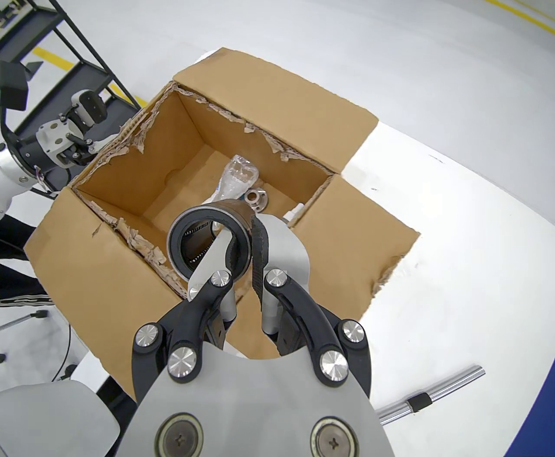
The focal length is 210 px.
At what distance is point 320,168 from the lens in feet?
0.861

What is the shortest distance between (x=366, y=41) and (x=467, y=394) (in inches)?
73.23

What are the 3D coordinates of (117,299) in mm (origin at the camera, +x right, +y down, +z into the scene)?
(-169, 86, 246)

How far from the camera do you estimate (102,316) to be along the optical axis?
0.802 ft

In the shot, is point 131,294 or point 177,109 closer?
point 131,294

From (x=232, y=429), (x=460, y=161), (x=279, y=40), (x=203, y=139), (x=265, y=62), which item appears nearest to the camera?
(x=232, y=429)

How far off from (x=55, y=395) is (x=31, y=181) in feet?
1.121

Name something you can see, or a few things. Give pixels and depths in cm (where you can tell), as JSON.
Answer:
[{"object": "metal rod", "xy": [434, 396], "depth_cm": 29.3}, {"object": "black hollow cylinder", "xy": [207, 243]}]

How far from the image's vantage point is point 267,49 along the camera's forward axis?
138.9cm

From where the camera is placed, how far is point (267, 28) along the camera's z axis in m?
1.441

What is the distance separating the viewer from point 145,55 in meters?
1.540

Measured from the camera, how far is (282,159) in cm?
30.0

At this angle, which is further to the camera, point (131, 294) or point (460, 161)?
point (460, 161)

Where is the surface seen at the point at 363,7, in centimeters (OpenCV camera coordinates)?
(77.4, -162.8, 137.1)

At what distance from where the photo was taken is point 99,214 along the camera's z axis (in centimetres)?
28.3

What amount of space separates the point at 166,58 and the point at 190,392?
2.063 metres

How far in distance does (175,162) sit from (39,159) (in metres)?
0.200

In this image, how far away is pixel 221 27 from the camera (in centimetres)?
151.1
